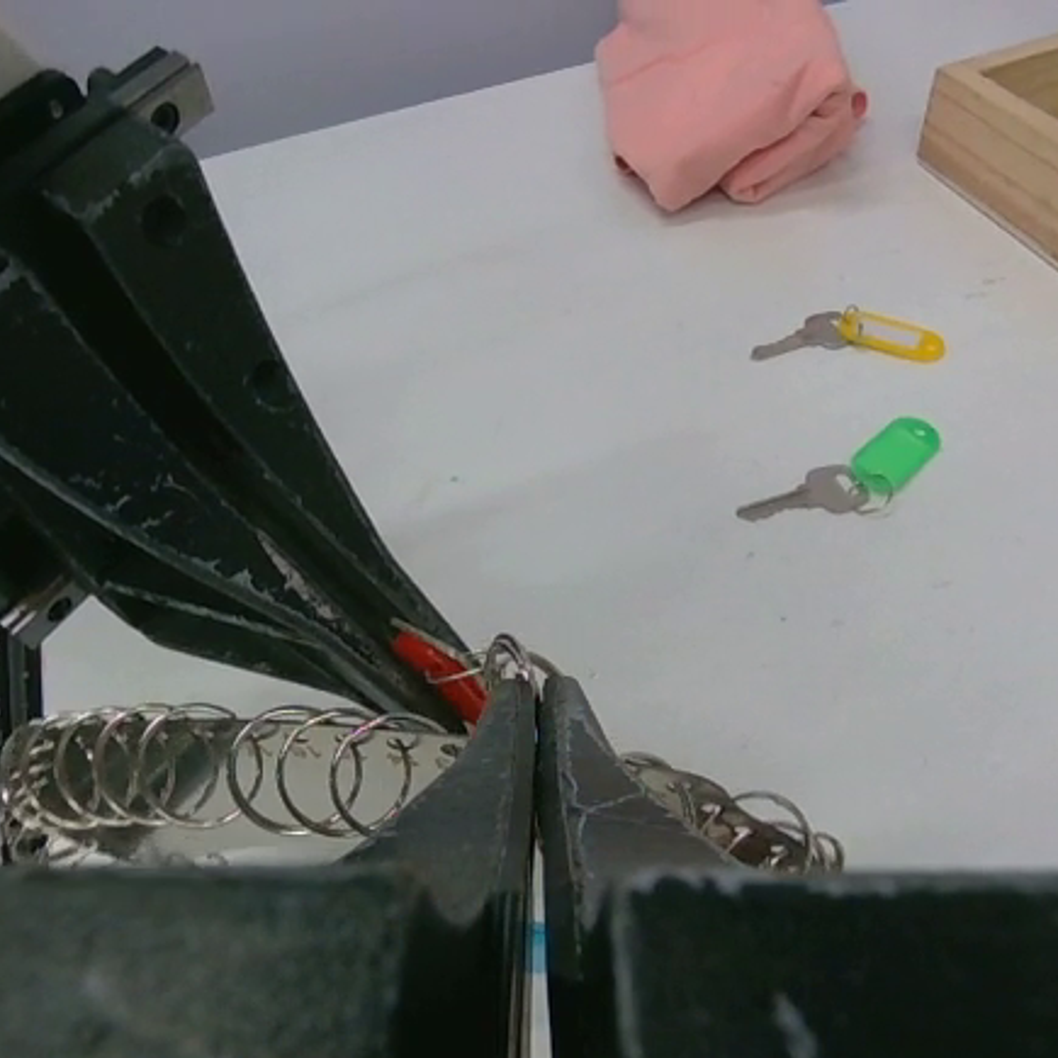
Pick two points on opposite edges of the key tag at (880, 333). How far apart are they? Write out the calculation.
Actual size ~ 4.9 cm
Opposite edges: (838, 321), (943, 352)
Size in pixels = sqrt((943 - 838)**2 + (352 - 321)**2) = 109 px
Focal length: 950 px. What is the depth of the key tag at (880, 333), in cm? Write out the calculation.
Depth = focal length * actual size / size in pixels = 950 * 4.9 / 109 = 42.7 cm
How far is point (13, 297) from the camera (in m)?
0.128
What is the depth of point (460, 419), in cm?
42.6
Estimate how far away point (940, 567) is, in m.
0.354
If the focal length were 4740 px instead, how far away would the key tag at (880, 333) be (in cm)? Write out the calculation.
Depth = focal length * actual size / size in pixels = 4740 * 4.9 / 109 = 213.1 cm
